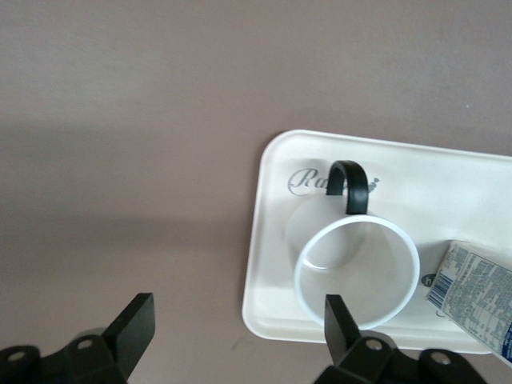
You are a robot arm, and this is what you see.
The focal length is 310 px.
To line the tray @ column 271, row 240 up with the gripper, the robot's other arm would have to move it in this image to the left.
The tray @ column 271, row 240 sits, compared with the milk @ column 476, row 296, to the left in the photo.
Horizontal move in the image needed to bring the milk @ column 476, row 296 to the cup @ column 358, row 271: left.
